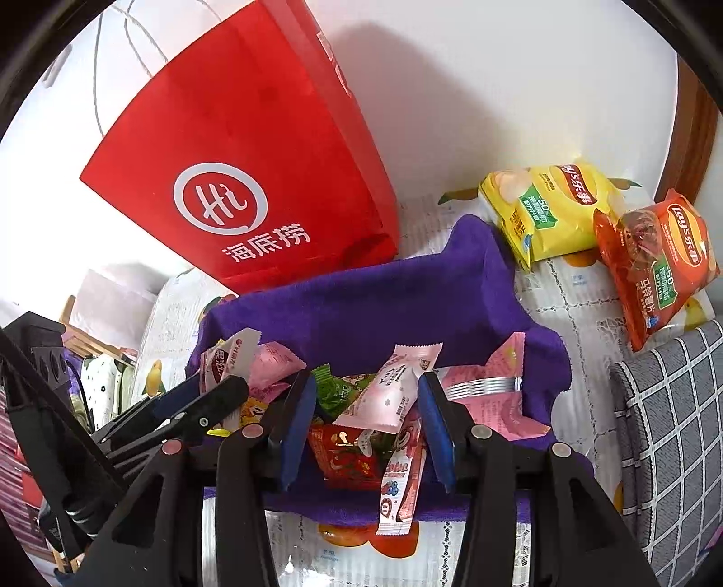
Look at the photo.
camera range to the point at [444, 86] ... 206 millimetres
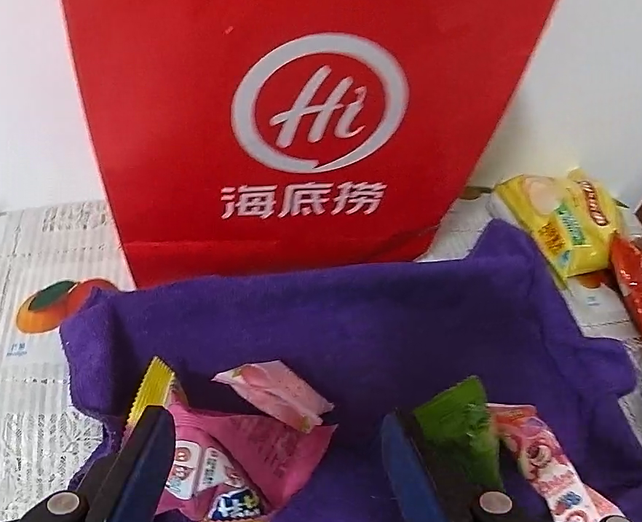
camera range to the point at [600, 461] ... 246 millimetres
